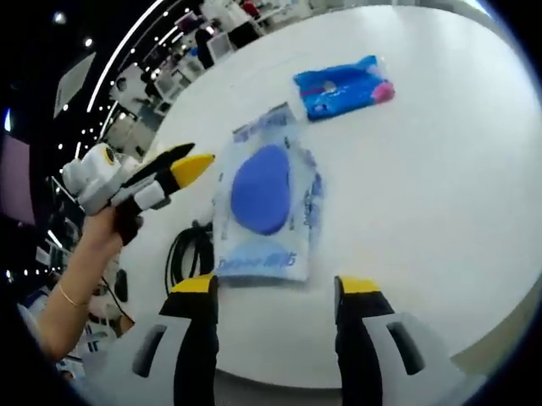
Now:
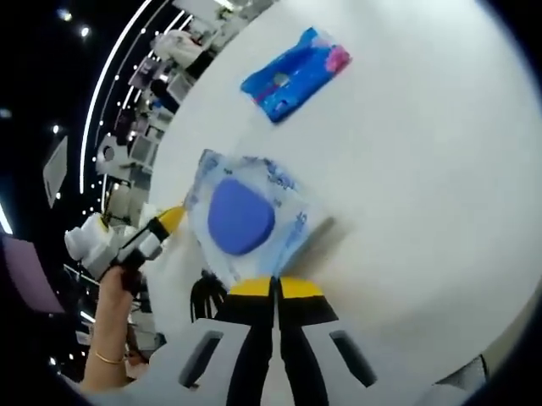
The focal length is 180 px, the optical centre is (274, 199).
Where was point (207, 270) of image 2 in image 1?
[203, 222]
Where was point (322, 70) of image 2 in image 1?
[367, 95]
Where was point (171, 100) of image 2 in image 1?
[207, 54]
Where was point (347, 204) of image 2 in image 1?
[347, 209]
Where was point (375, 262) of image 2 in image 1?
[353, 260]
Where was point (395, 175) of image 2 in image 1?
[391, 202]
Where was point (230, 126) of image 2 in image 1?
[266, 104]
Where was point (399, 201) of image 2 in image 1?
[386, 222]
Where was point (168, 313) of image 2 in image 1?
[140, 253]
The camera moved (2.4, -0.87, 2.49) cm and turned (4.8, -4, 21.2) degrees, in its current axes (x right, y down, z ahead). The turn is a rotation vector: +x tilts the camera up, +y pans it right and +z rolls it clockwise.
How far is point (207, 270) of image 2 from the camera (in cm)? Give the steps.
In image 1: (203, 222)
Lens distortion: too large to triangulate
Depth by eye: about 22.2 cm
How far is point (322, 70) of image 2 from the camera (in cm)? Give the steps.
In image 1: (367, 95)
Lens distortion: too large to triangulate
Depth by eye: about 16.0 cm
